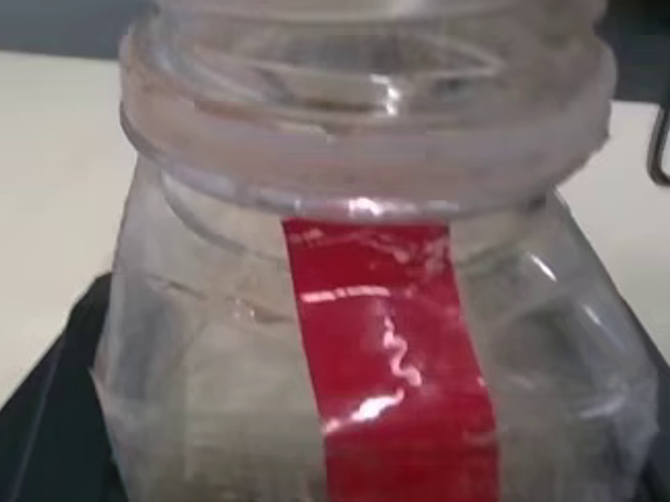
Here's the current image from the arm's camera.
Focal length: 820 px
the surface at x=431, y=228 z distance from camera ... 64 mm
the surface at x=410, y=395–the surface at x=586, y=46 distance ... 31 mm
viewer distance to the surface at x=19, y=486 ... 60 mm
